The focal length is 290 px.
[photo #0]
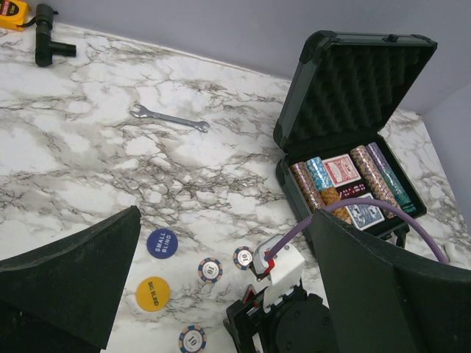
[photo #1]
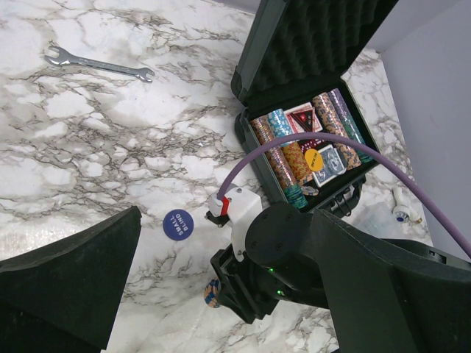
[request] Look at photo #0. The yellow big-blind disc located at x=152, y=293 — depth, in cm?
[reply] Around 41.6 centimeters.
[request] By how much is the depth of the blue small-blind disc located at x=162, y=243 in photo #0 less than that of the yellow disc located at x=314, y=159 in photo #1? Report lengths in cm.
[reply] 12.9 centimeters.
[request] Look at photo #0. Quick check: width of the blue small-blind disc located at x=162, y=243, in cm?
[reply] Around 4.7 centimeters.
